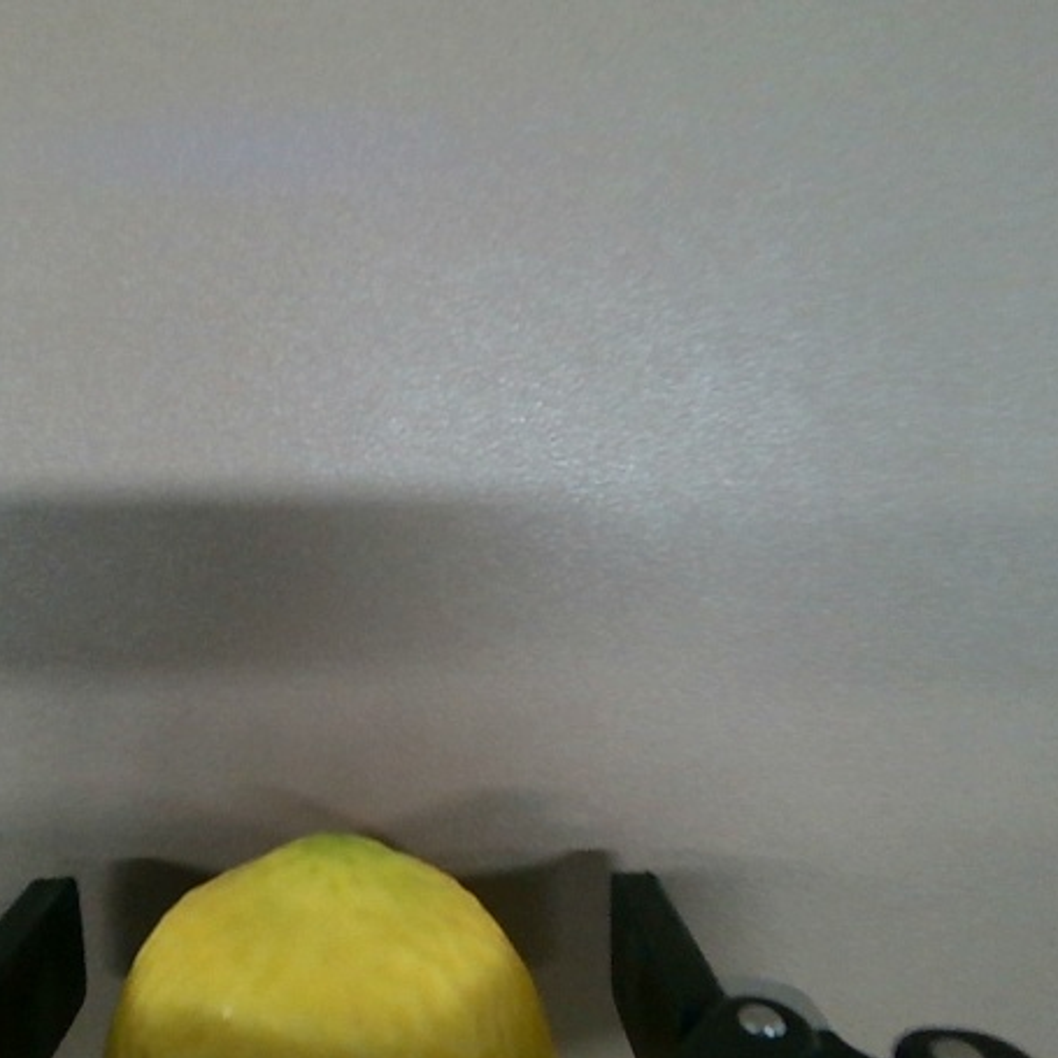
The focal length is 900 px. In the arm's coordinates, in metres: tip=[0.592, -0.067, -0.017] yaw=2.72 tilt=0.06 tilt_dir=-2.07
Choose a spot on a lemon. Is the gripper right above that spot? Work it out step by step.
Lemon: pixel (333, 977)
Spot straight below the gripper: (348, 889)
Offset right in the image ≈ 0.001 m
Offset up in the image ≈ 0.010 m (measured in the arm's xy plane; from this camera angle, the point appears below the landing spot)
Image right, in the arm's axes = (cos(yaw), sin(yaw)) = (cos(2.72), sin(2.72)) = (-0.912, 0.409)
Image up, in the arm's axes = (-sin(yaw), cos(yaw)) = (-0.409, -0.912)
Move = offset right * image right + offset up * image up = 0.001 * (-0.912, 0.409) + 0.010 * (-0.409, -0.912) = (-0.005, -0.009) m
New position = tip + move = (0.592, -0.067) + (-0.005, -0.009) = (0.587, -0.076) m
Distance to move = sqrt((-0.005)^2 + (-0.009)^2) = 0.010 m
Lined up (within 0.02 m)? 0.010 < 0.02, so yes
